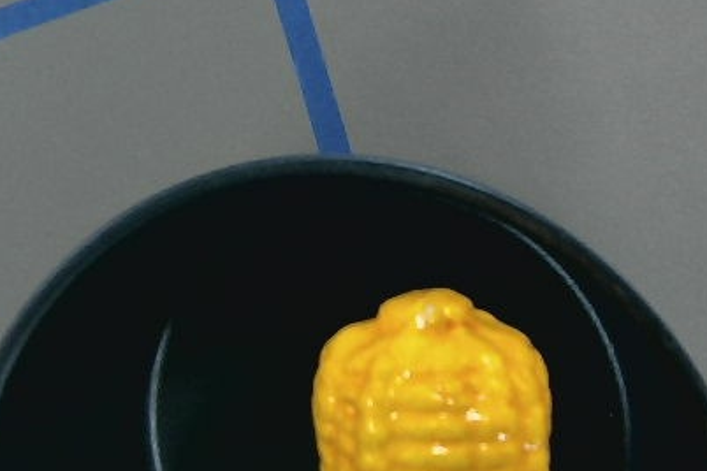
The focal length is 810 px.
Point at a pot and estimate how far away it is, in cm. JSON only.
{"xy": [155, 431], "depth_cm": 25.0}
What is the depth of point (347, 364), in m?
0.180
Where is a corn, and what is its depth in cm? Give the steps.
Location: (433, 449)
Opposite edges: (315, 429), (551, 429)
Span in pixels = 551 − 315 = 236 px
Real span ≈ 5.2 cm
Depth = focal length × real span ÷ span in pixels = 810 × 5.2 ÷ 236 = 17.8 cm
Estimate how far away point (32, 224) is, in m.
0.274
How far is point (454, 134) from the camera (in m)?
0.253
